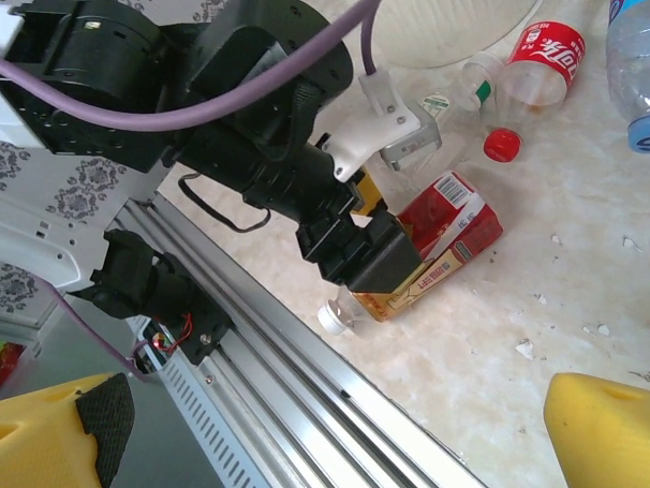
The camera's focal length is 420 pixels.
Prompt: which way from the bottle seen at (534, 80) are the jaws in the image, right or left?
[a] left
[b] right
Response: [a]

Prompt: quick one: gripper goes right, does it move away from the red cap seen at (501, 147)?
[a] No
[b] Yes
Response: [a]

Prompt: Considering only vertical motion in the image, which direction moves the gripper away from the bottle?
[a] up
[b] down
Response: [b]

